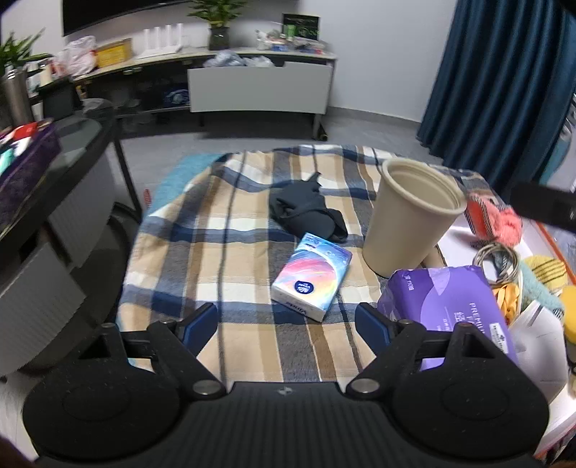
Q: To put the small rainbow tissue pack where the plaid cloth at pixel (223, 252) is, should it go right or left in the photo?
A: left
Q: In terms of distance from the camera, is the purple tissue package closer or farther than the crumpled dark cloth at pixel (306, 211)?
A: closer
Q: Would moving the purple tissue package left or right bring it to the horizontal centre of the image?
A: left
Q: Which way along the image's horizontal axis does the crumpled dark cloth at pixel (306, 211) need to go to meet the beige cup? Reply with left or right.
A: right
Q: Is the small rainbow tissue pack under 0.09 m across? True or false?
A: True.
